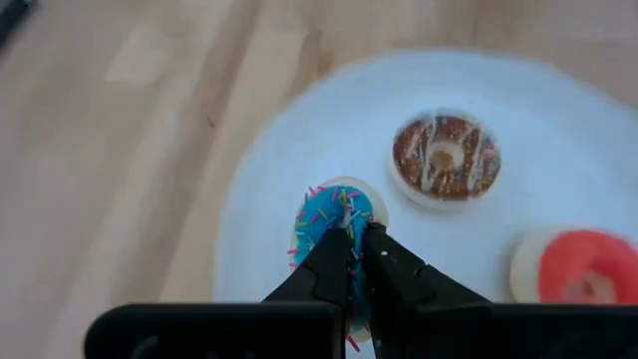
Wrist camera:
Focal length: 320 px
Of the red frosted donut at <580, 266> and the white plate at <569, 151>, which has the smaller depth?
red frosted donut

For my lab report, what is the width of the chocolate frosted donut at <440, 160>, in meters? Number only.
0.041

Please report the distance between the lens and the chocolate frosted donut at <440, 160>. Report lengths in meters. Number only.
0.127

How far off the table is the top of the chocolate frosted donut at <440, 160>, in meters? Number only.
0.021

